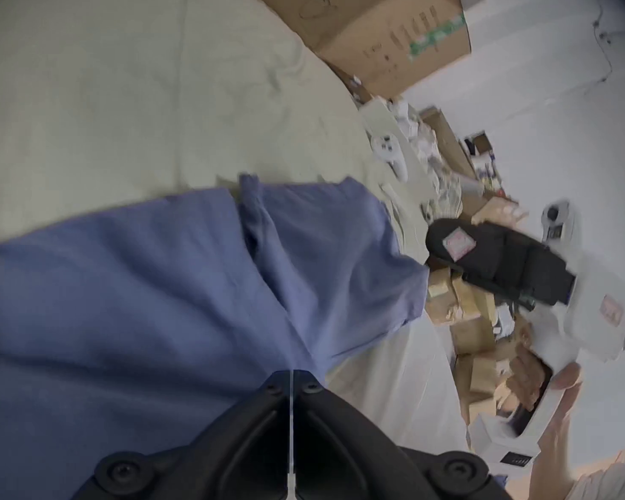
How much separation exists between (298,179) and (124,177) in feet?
0.55

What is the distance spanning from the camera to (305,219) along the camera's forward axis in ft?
0.66

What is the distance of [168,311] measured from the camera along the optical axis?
11.1 centimetres

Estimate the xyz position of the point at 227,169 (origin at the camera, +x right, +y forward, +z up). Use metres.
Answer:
(-0.067, 0.182, 0.066)

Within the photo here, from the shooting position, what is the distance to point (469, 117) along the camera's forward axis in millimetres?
2064

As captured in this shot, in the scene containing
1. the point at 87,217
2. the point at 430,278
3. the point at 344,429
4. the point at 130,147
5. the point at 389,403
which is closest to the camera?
the point at 344,429

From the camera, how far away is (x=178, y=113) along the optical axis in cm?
16.3

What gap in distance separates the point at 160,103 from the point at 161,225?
0.401 ft

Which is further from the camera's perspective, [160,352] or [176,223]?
[176,223]

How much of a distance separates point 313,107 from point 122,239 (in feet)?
1.16

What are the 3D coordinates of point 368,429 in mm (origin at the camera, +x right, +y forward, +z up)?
(18, 59, -54)

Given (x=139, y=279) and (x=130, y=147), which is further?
(x=130, y=147)

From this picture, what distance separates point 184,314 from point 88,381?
0.214 ft

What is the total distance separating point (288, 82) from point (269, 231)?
0.30 metres

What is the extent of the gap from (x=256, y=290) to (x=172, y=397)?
82 millimetres

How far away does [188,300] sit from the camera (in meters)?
0.12

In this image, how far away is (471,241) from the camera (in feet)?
0.53

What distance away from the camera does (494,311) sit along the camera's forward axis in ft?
3.01

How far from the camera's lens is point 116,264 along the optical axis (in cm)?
9.8

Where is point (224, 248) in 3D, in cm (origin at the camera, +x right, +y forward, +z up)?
(-5.2, 13.8, 0.1)

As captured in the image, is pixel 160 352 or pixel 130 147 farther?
pixel 130 147

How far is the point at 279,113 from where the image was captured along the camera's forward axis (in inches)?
10.63

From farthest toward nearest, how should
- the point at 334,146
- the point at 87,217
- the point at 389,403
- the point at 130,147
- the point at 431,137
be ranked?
the point at 431,137 > the point at 334,146 > the point at 389,403 > the point at 130,147 > the point at 87,217
